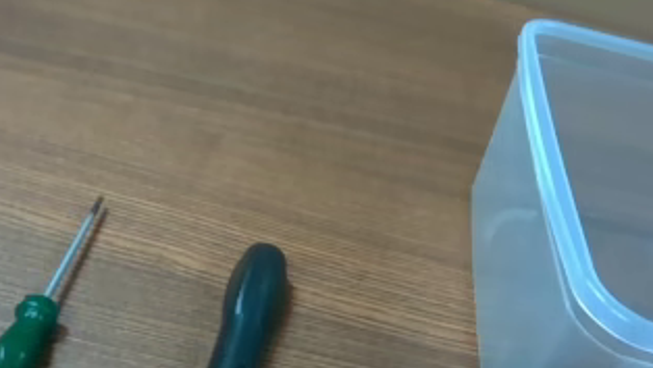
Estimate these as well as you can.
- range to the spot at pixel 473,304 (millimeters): 307
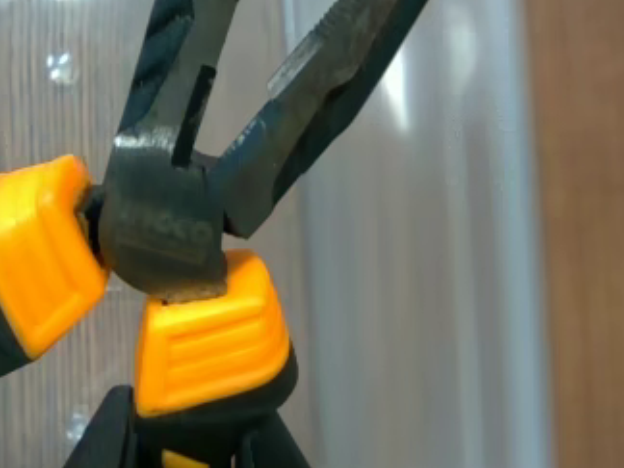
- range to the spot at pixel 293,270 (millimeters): 225
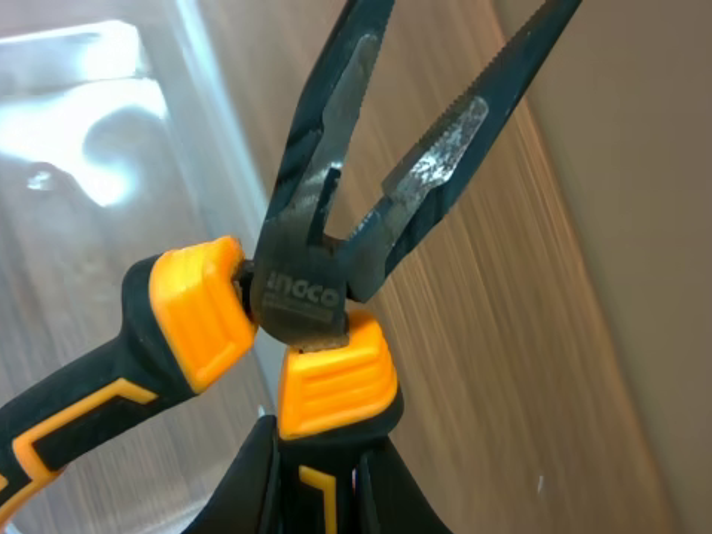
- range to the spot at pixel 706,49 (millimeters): 283
